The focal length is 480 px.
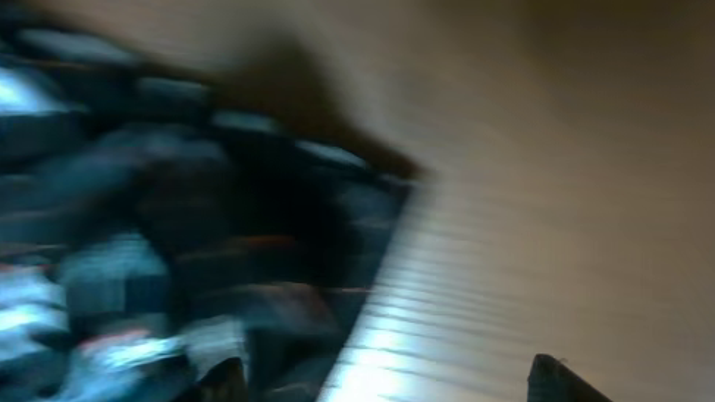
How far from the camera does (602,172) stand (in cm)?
16.2

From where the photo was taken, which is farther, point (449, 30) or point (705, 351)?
point (705, 351)

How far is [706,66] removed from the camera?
0.149 metres

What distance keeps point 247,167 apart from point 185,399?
0.101 metres

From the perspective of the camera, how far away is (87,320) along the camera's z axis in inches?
6.57

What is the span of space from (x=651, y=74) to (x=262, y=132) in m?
0.130

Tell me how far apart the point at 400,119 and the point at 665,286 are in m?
0.119

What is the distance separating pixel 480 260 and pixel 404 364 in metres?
0.054

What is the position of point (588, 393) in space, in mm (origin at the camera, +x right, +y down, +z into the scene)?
(36, 30, 72)

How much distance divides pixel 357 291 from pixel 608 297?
0.316 feet

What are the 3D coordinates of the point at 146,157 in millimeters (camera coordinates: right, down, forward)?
(-70, -14, 163)

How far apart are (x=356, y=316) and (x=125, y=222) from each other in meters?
0.088

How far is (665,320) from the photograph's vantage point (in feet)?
0.578

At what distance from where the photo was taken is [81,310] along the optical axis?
0.166m

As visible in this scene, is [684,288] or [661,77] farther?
[684,288]

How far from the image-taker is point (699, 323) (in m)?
0.176

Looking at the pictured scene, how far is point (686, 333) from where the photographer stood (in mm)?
177

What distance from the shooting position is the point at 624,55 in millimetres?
151

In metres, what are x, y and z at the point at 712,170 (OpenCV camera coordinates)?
(0.124, -0.011, 0.159)

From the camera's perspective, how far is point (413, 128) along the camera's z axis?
16.3 cm
